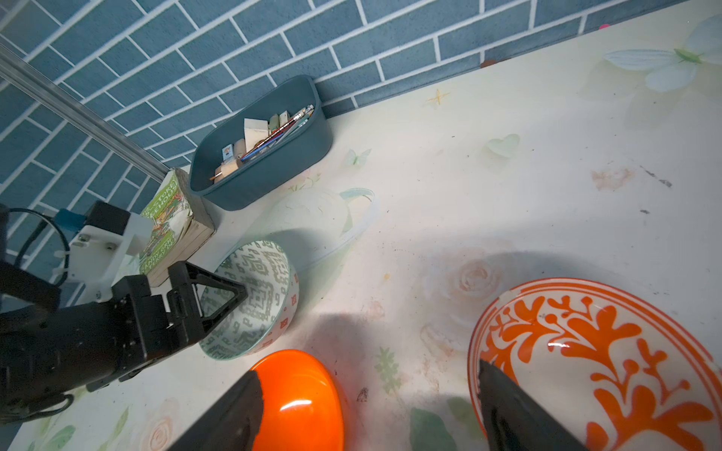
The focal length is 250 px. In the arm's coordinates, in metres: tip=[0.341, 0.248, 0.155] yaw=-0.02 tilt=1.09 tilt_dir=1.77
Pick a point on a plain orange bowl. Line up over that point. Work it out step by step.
Plain orange bowl: at (302, 423)
Where the gripper would land: (435, 398)
Gap right in the image ≈ -0.114 m
Gap up in the image ≈ -0.017 m
Image right, in the arm's axes = (cos(yaw), sin(yaw)) = (cos(-0.02), sin(-0.02)) = (1.000, -0.020)
Image up, in the arm's axes = (-sin(yaw), cos(yaw)) = (0.020, 1.000)
Move = gap right · image right + gap up · image up = -0.114 · (1.000, -0.020) + (-0.017) · (0.020, 1.000) = (-0.114, -0.015) m
Target = tip + move = (0.341, 0.248) + (-0.114, -0.015) = (0.227, 0.233) m
Distance to move = √((-0.114)² + (-0.015)²) = 0.115 m
Lined up before the move (within 0.02 m)? 0.115 ≥ 0.02, so no
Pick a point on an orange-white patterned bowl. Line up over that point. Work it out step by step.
Orange-white patterned bowl: at (602, 359)
Where the gripper would land: (435, 398)
Gap right in the image ≈ 0.117 m
Gap up in the image ≈ 0.019 m
Image right, in the arm's axes = (cos(yaw), sin(yaw)) = (cos(-0.02), sin(-0.02)) = (1.000, -0.020)
Image up, in the arm's axes = (-sin(yaw), cos(yaw)) = (0.020, 1.000)
Move = gap right · image right + gap up · image up = 0.117 · (1.000, -0.020) + 0.019 · (0.020, 1.000) = (0.117, 0.017) m
Target = tip + move = (0.341, 0.248) + (0.117, 0.017) = (0.458, 0.265) m
Distance to move = √(0.117² + 0.017²) = 0.118 m
Lined up before the move (within 0.02 m)? 0.118 ≥ 0.02, so no
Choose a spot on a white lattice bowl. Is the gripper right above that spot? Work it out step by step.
White lattice bowl: at (257, 265)
Where the gripper would land: (435, 398)
Gap right in the image ≈ -0.186 m
Gap up in the image ≈ 0.127 m
Image right, in the arm's axes = (cos(yaw), sin(yaw)) = (cos(-0.02), sin(-0.02)) = (1.000, -0.020)
Image up, in the arm's axes = (-sin(yaw), cos(yaw)) = (0.020, 1.000)
Move = gap right · image right + gap up · image up = -0.186 · (1.000, -0.020) + 0.127 · (0.020, 1.000) = (-0.183, 0.131) m
Target = tip + move = (0.341, 0.248) + (-0.183, 0.131) = (0.158, 0.379) m
Distance to move = √((-0.183)² + 0.131²) = 0.225 m
Lined up (within 0.02 m)? 0.225 ≥ 0.02, so no
